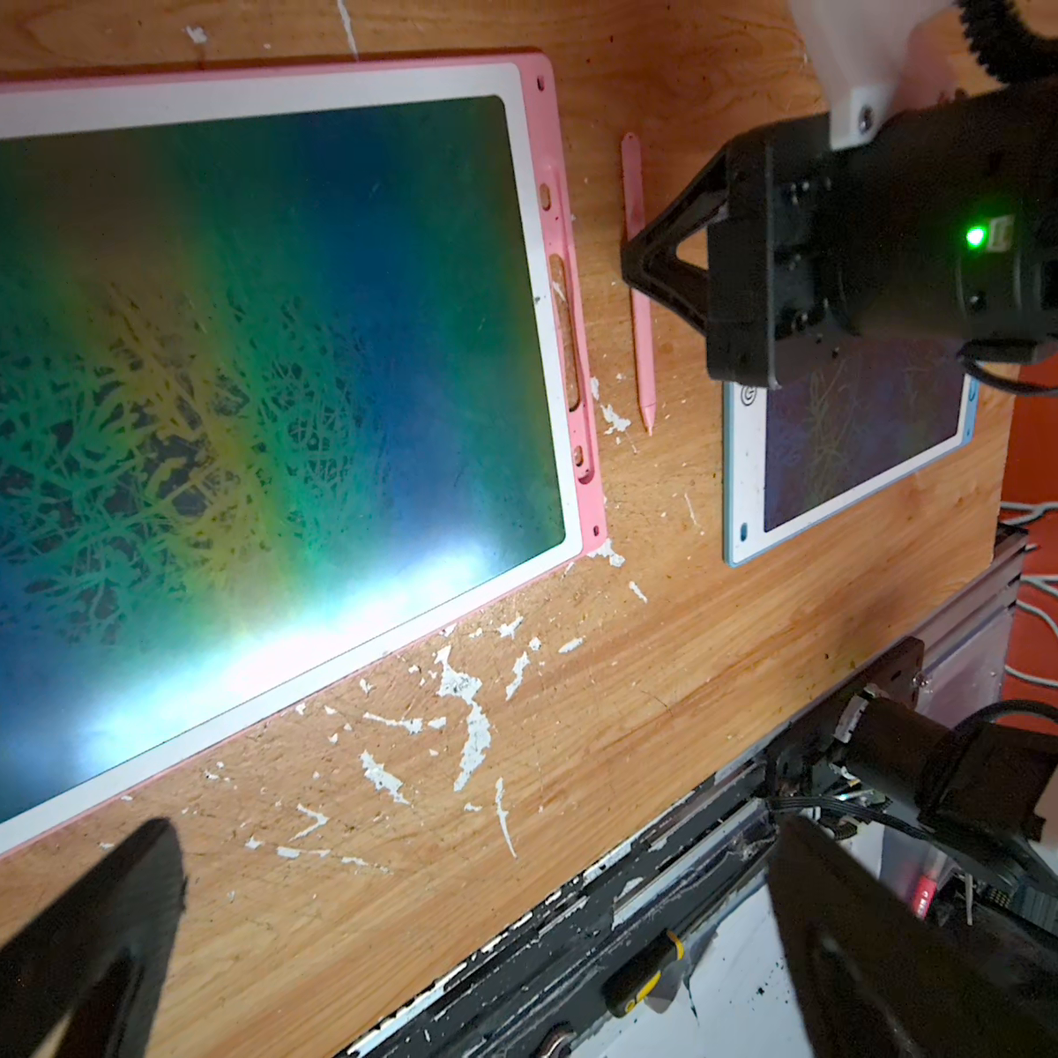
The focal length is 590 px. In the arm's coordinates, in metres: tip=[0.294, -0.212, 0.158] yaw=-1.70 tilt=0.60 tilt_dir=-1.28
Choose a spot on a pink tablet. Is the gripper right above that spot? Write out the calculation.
Pink tablet: pixel (106, 402)
Going straight down, the gripper lands at: (266, 587)
Gap right in the image ≈ -0.041 m
Gap up in the image ≈ 0.061 m
Image right, in the arm's axes = (cos(yaw), sin(yaw)) = (cos(-1.70), sin(-1.70)) = (-0.129, -0.992)
Image up, in the arm's axes = (-sin(yaw), cos(yaw)) = (0.992, -0.129)
Move = gap right · image right + gap up · image up = -0.041 · (-0.129, -0.992) + 0.061 · (0.992, -0.129) = (0.066, 0.033) m
Goal = tip + move = (0.294, -0.212) + (0.066, 0.033) = (0.360, -0.179) m
Length of the move = √(0.066² + 0.033²) = 0.074 m
Lined up (within 0.02 m)? 0.074 ≥ 0.02, so no
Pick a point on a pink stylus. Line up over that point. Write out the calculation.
Pink stylus: pixel (629, 145)
Going straight down, the gripper lands at: (266, 587)
Gap right in the image ≈ 0.159 m
Gap up in the image ≈ 0.154 m
Image right, in the arm's axes = (cos(yaw), sin(yaw)) = (cos(-1.70), sin(-1.70)) = (-0.129, -0.992)
Image up, in the arm's axes = (-sin(yaw), cos(yaw)) = (0.992, -0.129)
Move = gap right · image right + gap up · image up = 0.159 · (-0.129, -0.992) + 0.154 · (0.992, -0.129) = (0.132, -0.178) m
Goal = tip + move = (0.294, -0.212) + (0.132, -0.178) = (0.426, -0.390) m
Length of the move = √(0.132² + (-0.178)²) = 0.222 m
Lined up already (within 0.02 m)? 0.222 ≥ 0.02, so no
